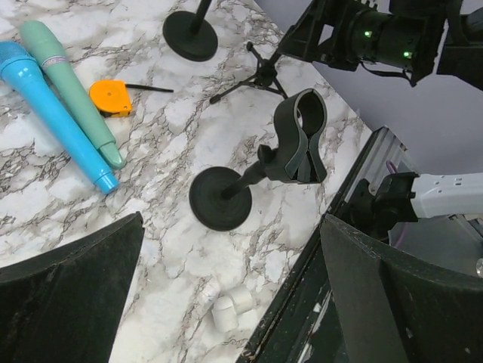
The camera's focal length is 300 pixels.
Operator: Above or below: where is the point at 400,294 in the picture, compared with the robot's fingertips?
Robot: below
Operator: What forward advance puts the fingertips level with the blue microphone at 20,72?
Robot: 27.4 centimetres
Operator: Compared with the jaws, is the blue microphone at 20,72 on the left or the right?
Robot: left
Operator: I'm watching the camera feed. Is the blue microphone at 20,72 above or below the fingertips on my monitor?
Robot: above
